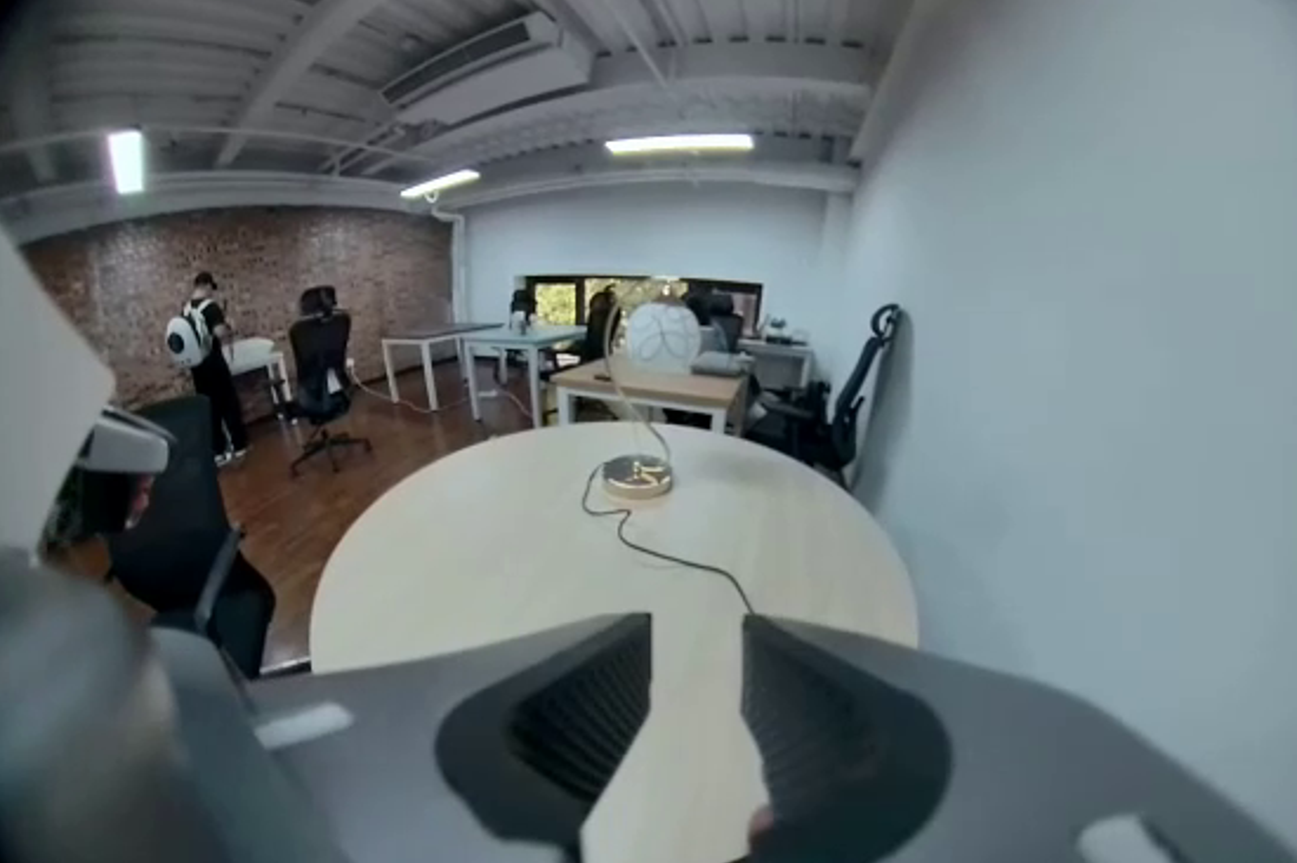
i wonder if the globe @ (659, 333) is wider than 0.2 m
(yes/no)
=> No.
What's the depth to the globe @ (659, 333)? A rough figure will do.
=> 21 in.
